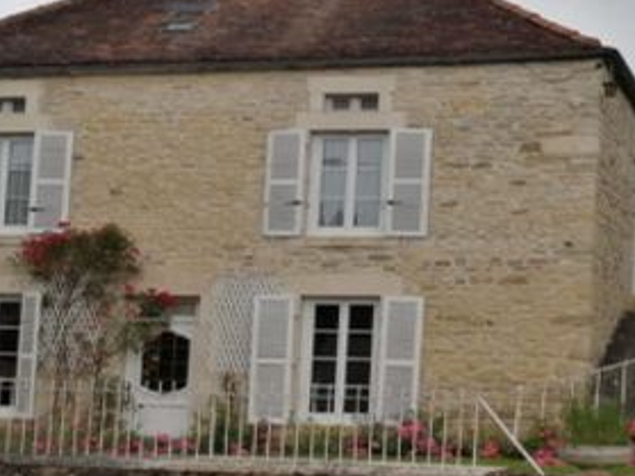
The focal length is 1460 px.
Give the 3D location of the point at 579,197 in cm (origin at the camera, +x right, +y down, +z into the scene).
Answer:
(325, -52, 1795)

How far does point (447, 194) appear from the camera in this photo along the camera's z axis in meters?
18.7

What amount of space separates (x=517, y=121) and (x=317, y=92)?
9.07ft

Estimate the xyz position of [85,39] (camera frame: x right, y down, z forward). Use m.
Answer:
(-3.22, -2.77, 21.08)

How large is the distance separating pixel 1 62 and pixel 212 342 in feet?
16.8

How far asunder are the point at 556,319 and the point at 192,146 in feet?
18.1

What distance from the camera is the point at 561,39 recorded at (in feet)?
59.9

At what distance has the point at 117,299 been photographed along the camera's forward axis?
19798 millimetres

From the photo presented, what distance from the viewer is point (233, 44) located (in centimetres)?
2010

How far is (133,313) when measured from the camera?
19591mm

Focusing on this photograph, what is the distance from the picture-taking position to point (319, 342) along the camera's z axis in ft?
62.8

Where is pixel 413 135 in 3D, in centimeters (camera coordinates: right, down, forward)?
(124, -133, 1890)

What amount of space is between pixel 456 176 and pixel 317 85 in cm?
230

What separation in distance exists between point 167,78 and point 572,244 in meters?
6.04

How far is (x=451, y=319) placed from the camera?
60.3ft

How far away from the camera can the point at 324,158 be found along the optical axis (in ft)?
64.2

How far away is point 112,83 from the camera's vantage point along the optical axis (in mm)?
20371

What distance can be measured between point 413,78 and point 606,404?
502 cm
